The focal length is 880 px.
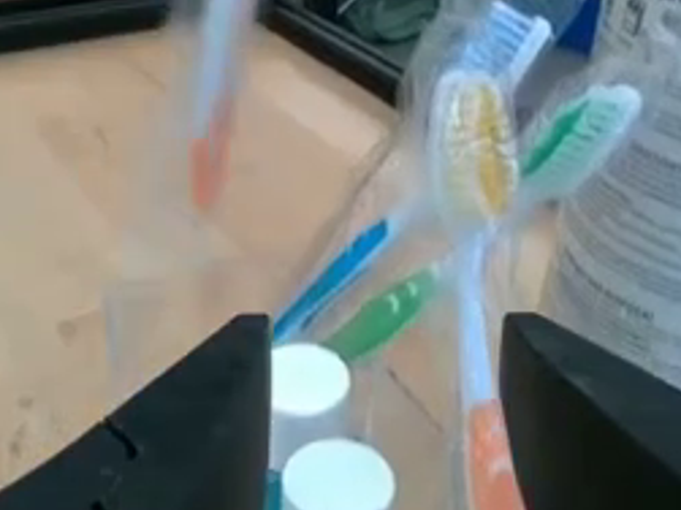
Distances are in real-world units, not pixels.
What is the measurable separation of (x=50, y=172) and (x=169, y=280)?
122 mm

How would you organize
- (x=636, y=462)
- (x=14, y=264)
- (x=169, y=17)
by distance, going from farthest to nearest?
(x=169, y=17) > (x=14, y=264) > (x=636, y=462)

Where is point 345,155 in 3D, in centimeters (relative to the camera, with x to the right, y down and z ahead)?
(0.2, -5.7, 49.8)

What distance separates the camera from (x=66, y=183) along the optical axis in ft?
1.489

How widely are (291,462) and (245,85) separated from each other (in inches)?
16.77

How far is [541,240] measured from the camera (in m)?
0.436

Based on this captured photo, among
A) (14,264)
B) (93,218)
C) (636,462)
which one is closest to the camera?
(636,462)

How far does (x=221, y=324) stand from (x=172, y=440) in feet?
0.974

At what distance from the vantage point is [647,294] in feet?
0.881

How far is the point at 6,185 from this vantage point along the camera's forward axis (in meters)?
0.447

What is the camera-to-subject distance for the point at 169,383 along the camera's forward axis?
83 millimetres

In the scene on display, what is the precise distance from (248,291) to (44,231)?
0.353ft

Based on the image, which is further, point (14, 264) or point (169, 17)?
point (169, 17)

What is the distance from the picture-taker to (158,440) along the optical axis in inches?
2.81

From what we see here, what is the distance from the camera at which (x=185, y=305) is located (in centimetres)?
37.5

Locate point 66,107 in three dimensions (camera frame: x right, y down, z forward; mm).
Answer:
(-169, -91, 530)

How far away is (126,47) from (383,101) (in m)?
0.197

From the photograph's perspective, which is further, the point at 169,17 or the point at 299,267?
the point at 169,17

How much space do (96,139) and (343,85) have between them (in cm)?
17.4

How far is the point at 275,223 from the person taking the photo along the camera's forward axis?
434mm

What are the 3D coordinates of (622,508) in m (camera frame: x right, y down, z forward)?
(0.024, 0.021, 0.077)

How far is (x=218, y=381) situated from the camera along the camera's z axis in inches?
3.31
